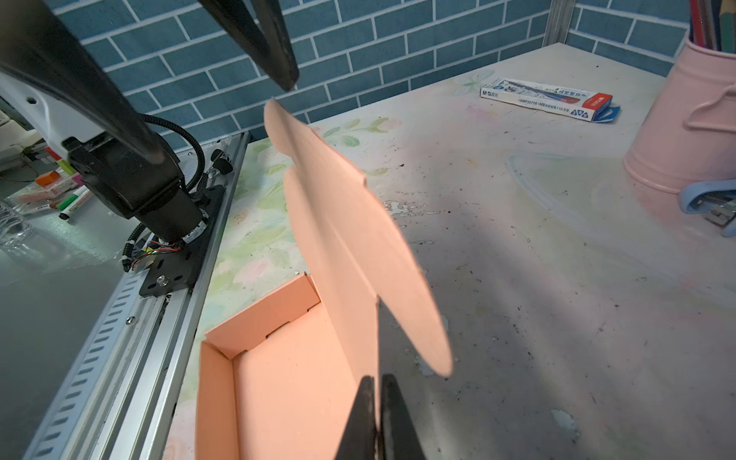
From where this photo was taken, how far away is pixel (x=383, y=107) in m?
about 0.540m

Checking: how far is pixel (x=78, y=90) from my camera right now in m?
about 0.071m

Which one is deeper in the image, pixel (x=156, y=394) or pixel (x=234, y=163)?
pixel (x=234, y=163)

Work out how far pixel (x=525, y=431) is from the camera's viewpoint. I need it in m.
about 0.176m

Is pixel (x=643, y=311) less than 0.14m out from the lens? (yes/no)
no

distance camera pixel (x=529, y=352)
I need it in m.
about 0.206m

Length of the straight line joining pixel (x=234, y=163) and pixel (x=383, y=107) in m?
about 0.320m

Now find how far pixel (x=525, y=431) is from pixel (x=529, y=352). I need it in m.
about 0.052m

